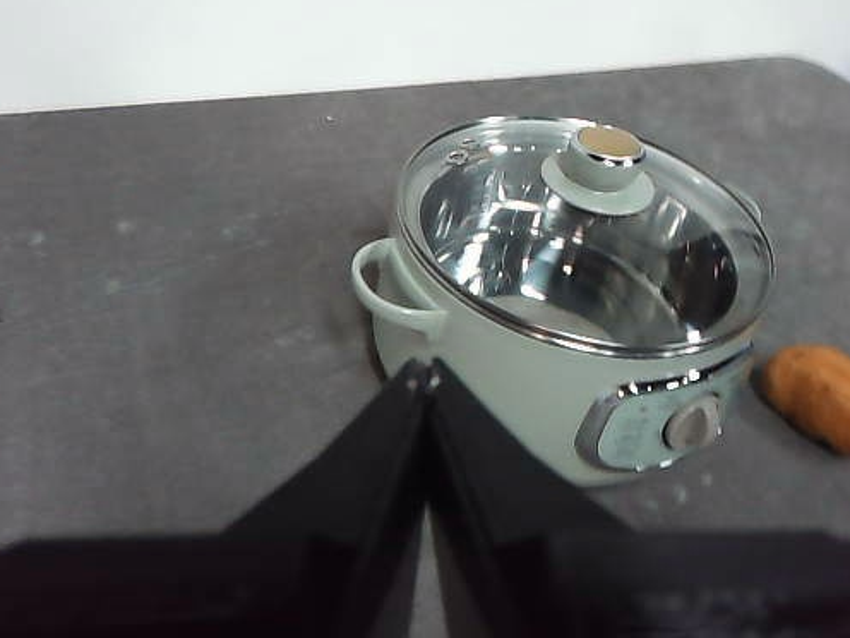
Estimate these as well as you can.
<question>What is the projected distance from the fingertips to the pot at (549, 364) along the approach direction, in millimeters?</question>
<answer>244 millimeters</answer>
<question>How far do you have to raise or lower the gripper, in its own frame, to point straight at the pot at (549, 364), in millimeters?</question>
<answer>Down by 140 millimeters</answer>
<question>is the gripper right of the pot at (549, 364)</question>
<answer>No</answer>
